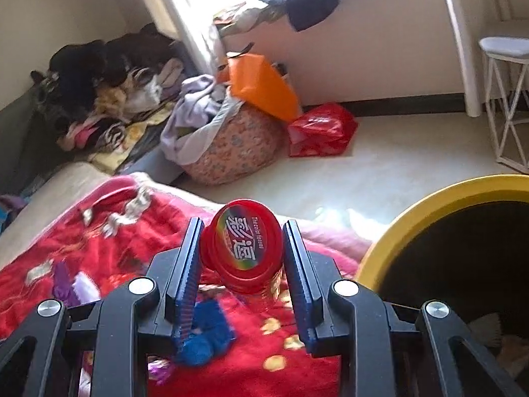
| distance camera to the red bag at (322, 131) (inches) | 56.5 |
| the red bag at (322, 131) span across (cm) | 35.5 |
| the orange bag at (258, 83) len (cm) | 41.4 |
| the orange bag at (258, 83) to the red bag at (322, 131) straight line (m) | 0.390 |
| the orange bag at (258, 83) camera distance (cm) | 150.0 |
